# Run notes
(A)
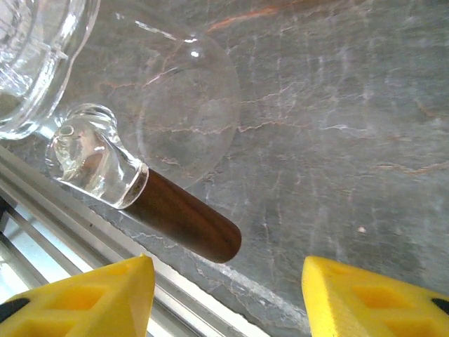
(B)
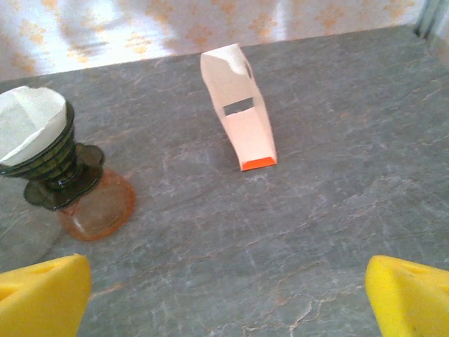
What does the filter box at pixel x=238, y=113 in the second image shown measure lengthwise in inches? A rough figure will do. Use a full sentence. Based on the photo, the length of the filter box at pixel x=238, y=113 in the second image shown is estimated at 7 inches.
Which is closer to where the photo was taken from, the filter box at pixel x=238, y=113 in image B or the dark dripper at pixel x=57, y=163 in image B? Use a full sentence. In the comparison between the filter box at pixel x=238, y=113 in image B and the dark dripper at pixel x=57, y=163 in image B, the closer to the camera is the dark dripper.
